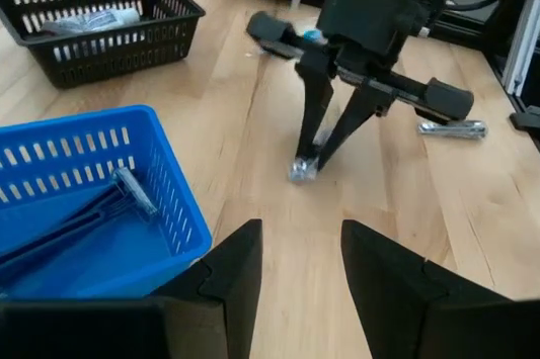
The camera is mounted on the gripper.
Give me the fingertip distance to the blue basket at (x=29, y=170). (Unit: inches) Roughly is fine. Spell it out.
Seven inches.

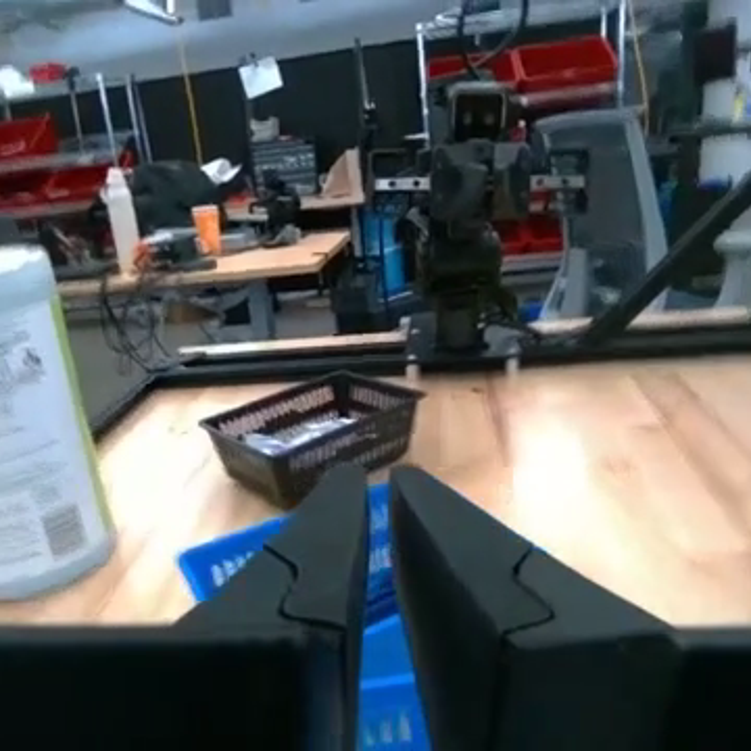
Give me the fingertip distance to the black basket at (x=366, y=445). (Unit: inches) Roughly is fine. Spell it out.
Seventeen inches.

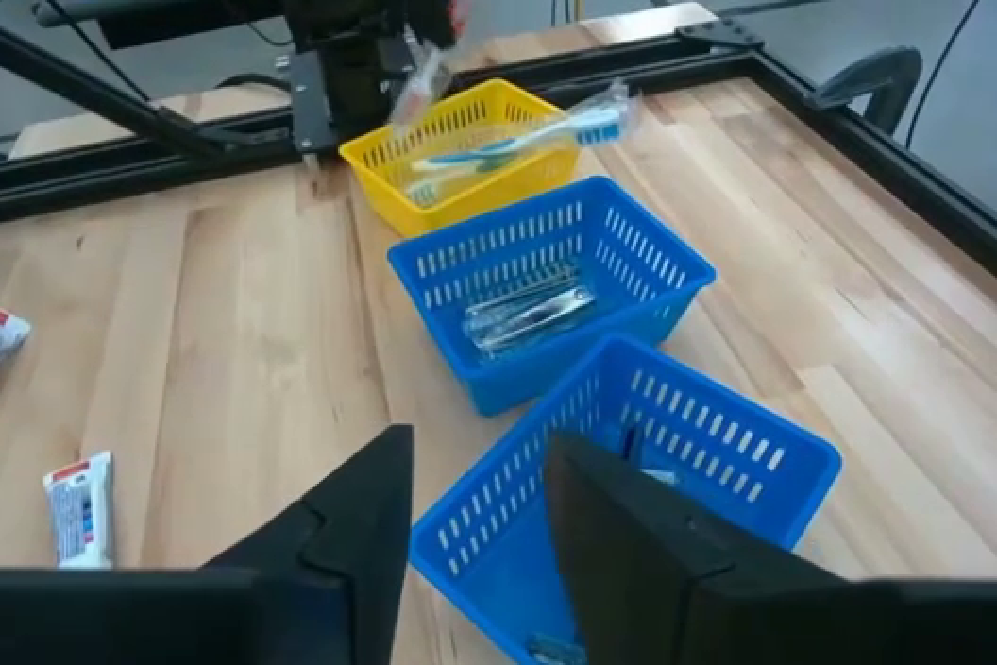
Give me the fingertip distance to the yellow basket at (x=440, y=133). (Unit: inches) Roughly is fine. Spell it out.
Sixteen inches.

